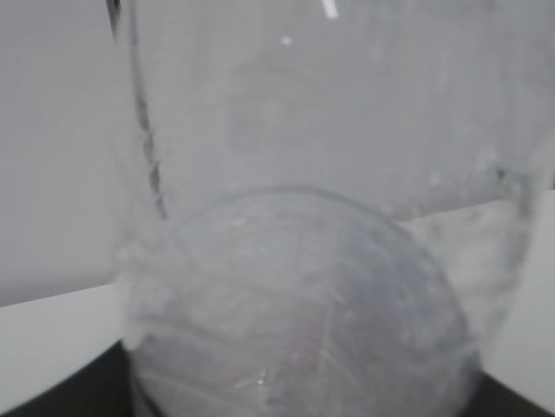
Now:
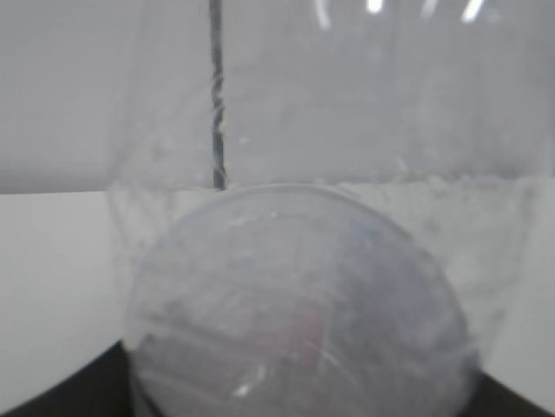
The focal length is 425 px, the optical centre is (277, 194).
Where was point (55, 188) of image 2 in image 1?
[8, 299]
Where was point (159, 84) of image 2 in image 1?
[96, 188]
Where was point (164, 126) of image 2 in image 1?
[106, 224]
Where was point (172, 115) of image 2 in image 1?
[112, 213]
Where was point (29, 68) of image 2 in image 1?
out of view
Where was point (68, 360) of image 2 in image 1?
out of view
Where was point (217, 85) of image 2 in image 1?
[152, 179]
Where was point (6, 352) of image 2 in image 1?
out of view
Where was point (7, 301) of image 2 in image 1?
out of view
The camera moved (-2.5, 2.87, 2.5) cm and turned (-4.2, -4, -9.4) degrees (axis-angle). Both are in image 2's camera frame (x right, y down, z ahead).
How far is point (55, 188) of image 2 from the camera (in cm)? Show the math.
In image 1: (8, 299)
Lens distortion: small
With the camera's turn undone = (8, 299) rotated by (4.2, 4, 9.4) degrees = (40, 223)
Disparity in y = 223 - 188 = 35 px
Pixels from centre = 223 - 194 = 29 px
Depth = (focal length * move down - pixels from centre * move ahead) / disparity = (425 * 2.87 - 29 * 2.5) / 35 = (1219.75 - 72.5) / 35 = 1147.25 / 35 = 32.8 cm
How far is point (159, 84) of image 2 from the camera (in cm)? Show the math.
In image 1: (96, 188)
Lens distortion: small
With the camera's turn undone = (96, 188) rotated by (4.2, 4, 9.4) degrees = (135, 131)
Disparity in y = 131 - 84 = 47 px
Pixels from centre = 131 - 194 = -63 px
Depth = (focal length * move down - pixels from centre * move ahead) / disparity = (425 * 2.87 - (-63) * 2.5) / 47 = (1219.75 - (-157.5)) / 47 = 1377.25 / 47 = 29.3 cm
